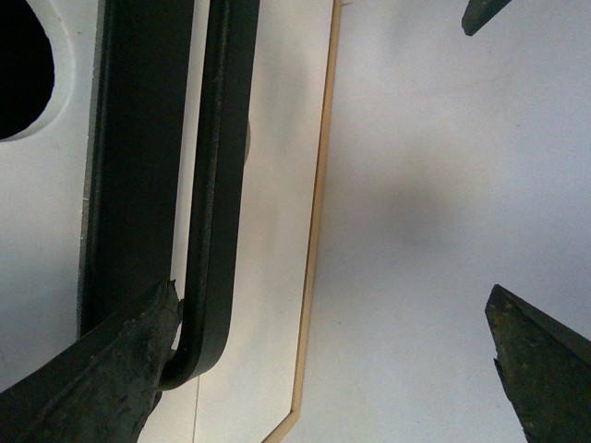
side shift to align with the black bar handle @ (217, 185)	left: 0.029 m
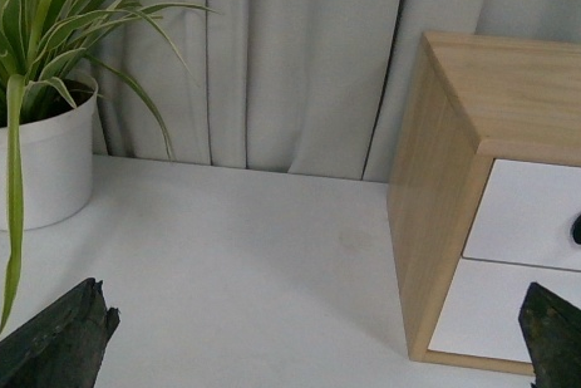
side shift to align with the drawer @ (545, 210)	right: 0.174 m
